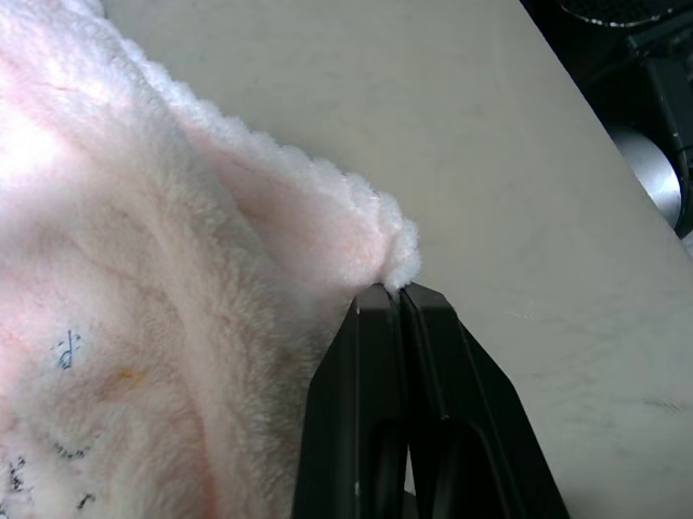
In the depth comparison of pixel column 433, row 501 and the towel seen at column 131, row 325, the closer one is pixel column 433, row 501.
In the depth comparison of pixel column 395, row 38 and pixel column 107, row 67, the closer one is pixel column 107, row 67.
In the depth comparison of pixel column 94, row 486 and pixel column 592, row 256, the closer one is pixel column 94, row 486.
In the depth comparison of pixel column 374, row 165 and pixel column 117, row 188, the closer one is pixel column 117, row 188.
The towel seen at column 131, row 325 and pixel column 374, row 165 sit about 0.08 metres from each other.
The vector from pixel column 117, row 188 to pixel column 94, row 486 has a length of 0.07 metres.
